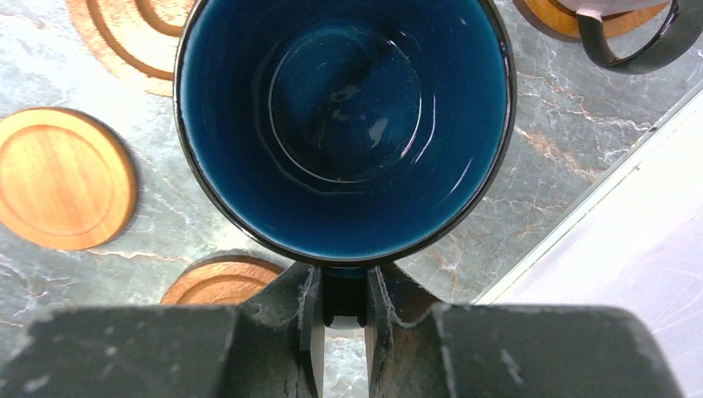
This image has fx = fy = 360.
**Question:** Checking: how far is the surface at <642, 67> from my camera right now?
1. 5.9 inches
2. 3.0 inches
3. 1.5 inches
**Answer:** 1.

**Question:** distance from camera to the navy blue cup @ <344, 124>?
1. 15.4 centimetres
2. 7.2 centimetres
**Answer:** 1.

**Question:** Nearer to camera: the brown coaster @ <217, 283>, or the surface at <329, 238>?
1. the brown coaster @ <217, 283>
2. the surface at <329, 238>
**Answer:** 2.

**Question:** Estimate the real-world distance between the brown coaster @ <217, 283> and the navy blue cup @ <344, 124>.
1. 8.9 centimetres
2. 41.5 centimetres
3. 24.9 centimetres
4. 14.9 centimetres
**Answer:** 4.

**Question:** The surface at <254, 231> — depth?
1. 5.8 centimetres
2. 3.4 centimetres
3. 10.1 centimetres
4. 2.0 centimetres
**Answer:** 3.

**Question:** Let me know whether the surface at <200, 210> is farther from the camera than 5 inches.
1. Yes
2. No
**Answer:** 1.

